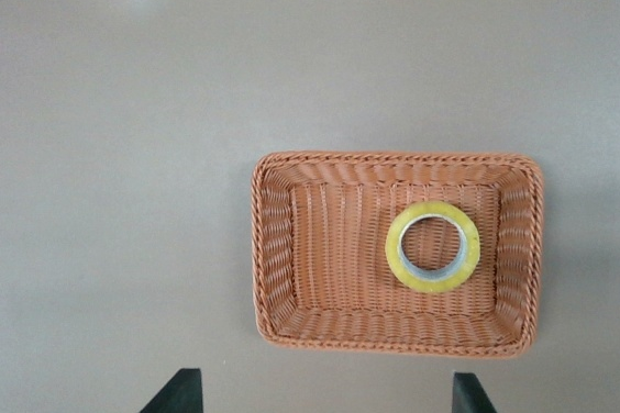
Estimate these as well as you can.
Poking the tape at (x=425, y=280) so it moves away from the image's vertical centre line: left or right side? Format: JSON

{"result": "left"}

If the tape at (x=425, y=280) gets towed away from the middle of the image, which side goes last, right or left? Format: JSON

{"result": "left"}

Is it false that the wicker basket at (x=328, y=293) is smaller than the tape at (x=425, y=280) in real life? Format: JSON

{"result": "yes"}

